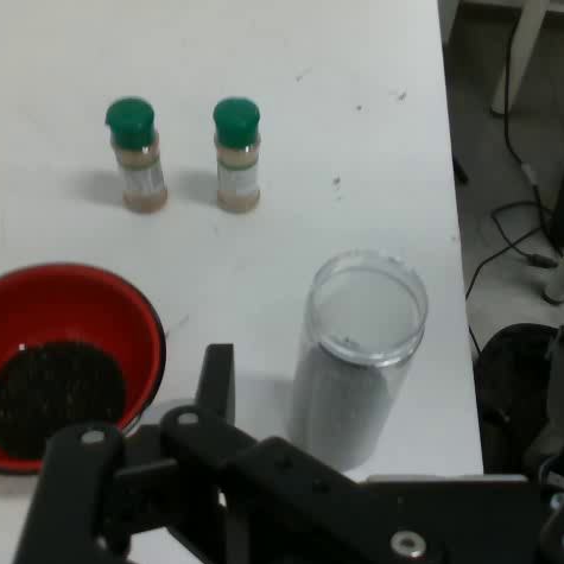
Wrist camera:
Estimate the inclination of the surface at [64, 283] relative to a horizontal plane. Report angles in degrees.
Roughly 71 deg
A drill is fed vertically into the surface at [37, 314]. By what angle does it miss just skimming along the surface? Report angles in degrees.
Roughly 28 deg
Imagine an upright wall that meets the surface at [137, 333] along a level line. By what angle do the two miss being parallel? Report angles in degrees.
Roughly 21 deg
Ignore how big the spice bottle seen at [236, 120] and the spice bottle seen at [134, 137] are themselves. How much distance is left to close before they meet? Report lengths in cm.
Roughly 4.3 centimetres
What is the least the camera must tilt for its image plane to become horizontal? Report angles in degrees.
Roughly 33 deg
